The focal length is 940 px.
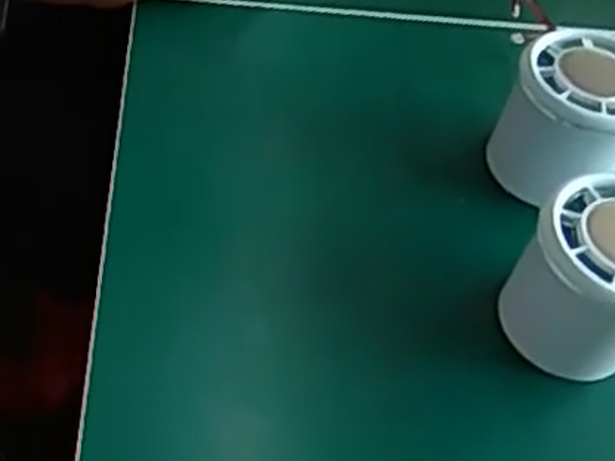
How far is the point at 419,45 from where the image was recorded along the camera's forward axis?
479mm

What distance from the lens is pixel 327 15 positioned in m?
0.483

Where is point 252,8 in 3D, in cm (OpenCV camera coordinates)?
(-2.9, -11.5, 48.2)

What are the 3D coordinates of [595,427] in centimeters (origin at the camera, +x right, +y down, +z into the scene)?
(10.5, 7.2, 37.2)

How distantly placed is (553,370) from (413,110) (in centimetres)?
14.4

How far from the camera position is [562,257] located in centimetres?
33.9

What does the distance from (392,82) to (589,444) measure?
7.40 inches

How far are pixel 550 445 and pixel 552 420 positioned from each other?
1.0 centimetres

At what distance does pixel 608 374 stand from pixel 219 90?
0.702 feet

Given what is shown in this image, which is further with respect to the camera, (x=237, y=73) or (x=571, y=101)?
(x=237, y=73)

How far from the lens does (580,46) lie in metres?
0.406

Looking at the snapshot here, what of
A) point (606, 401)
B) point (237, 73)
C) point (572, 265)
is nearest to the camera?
point (572, 265)

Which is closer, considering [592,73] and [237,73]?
[592,73]

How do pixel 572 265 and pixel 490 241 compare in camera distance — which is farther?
pixel 490 241

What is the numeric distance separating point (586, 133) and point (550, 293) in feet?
0.245

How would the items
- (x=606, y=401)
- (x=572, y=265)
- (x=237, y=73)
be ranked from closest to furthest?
(x=572, y=265) < (x=606, y=401) < (x=237, y=73)

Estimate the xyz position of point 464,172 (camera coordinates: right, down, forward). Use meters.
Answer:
(0.070, -0.027, 0.437)

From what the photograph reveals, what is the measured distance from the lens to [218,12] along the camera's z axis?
1.567 feet

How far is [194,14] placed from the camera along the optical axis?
0.476 m

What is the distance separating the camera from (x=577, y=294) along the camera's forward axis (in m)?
0.339

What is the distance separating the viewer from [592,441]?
0.368m

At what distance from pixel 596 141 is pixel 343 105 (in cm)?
12.0

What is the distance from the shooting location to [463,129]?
448 millimetres
